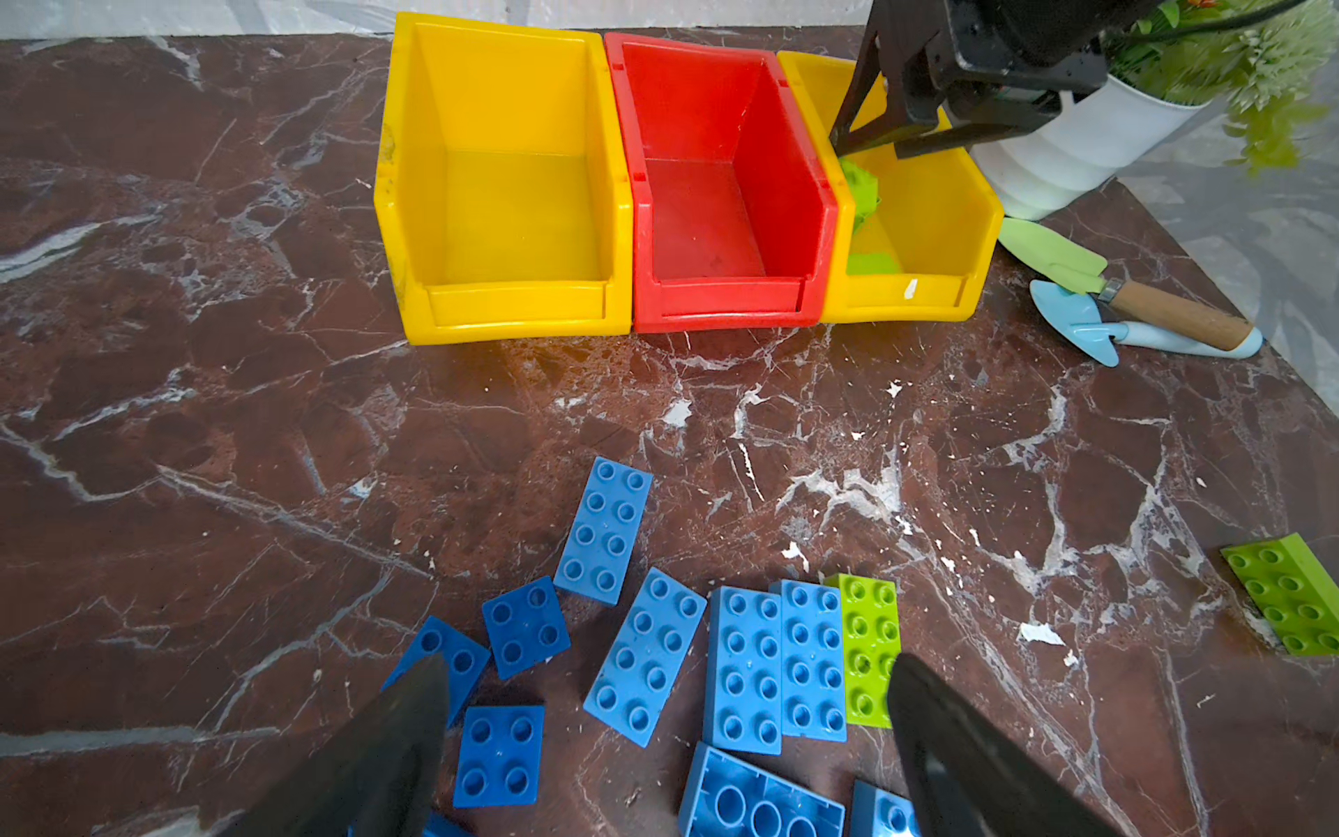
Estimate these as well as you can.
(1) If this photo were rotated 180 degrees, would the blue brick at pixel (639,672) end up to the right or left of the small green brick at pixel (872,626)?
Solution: right
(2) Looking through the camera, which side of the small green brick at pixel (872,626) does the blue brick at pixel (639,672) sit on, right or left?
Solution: left
